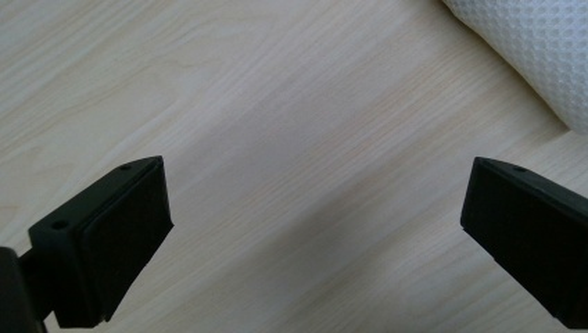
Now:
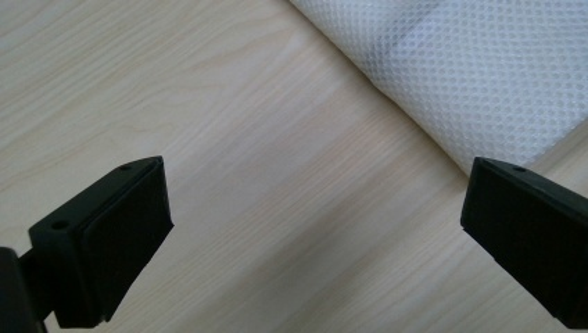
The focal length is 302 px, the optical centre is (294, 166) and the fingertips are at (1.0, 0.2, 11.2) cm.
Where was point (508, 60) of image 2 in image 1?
out of view
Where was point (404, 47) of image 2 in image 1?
out of view
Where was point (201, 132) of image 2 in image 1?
[252, 69]
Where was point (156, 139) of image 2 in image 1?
[202, 75]
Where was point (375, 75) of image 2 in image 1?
[455, 3]
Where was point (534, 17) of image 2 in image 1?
out of view
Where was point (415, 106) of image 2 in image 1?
[503, 42]
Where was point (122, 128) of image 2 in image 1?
[167, 63]
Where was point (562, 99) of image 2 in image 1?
out of view
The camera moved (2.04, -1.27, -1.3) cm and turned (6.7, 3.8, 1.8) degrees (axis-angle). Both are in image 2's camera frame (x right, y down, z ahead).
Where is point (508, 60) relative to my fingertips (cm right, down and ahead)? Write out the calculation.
Same point in image 1: out of view, so can't triangulate
Depth ≈ 15.0 cm
Right of the camera ≈ 10.8 cm
Down from the camera ≈ -5.3 cm
From the fingertips = (right, down, depth) − fingertips = (10.8, -5.3, 15.0) − (1.0, 0.2, 11.2) = (9.8, -5.5, 3.8) cm
Would closing now pinch that exact spot? no
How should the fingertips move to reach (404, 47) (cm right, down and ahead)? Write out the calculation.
Same point in image 1: out of view, so can't triangulate
Depth ≈ 15.8 cm
Right of the camera = (x − centre x) × depth ÷ focal length = (404 − 294) × 15.8 ÷ 302 = 5.8 cm
Down from the camera = (y − centre y) × depth ÷ focal length = (47 − 166) × 15.8 ÷ 302 = -6.2 cm
From the fingertips = (right, down, depth) − fingertips = (5.8, -6.2, 15.8) − (1.0, 0.2, 11.2) = (4.8, -6.4, 4.6) cm
Would closing now pinch that exact spot? no
